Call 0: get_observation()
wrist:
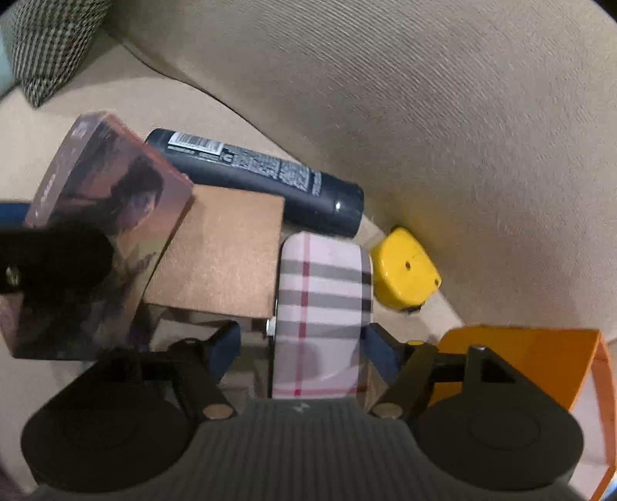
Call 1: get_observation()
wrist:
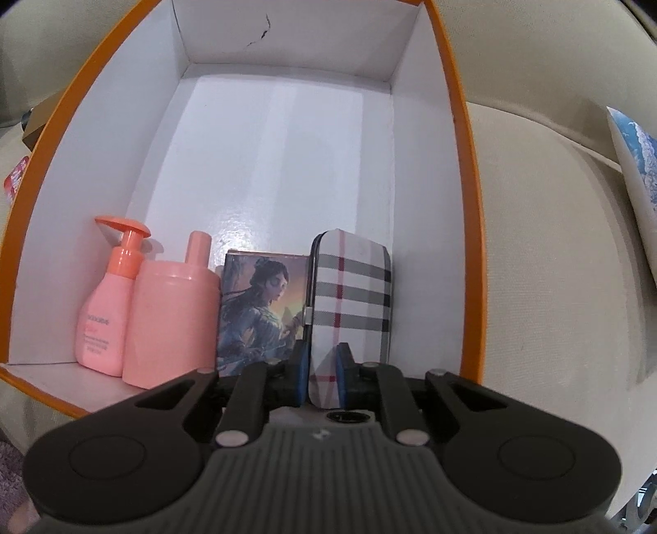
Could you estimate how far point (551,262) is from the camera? 22.3 cm.
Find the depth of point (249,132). 21.7 cm.
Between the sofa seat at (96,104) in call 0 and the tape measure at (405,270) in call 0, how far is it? 25.3 cm.
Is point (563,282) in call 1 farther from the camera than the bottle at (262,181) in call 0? Yes.
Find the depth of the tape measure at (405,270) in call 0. 15.8 cm.
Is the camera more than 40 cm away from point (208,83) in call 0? No.
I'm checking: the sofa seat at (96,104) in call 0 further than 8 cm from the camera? Yes.
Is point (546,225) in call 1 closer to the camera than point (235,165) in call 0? No.
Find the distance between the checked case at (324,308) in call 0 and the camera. 14.1 cm.
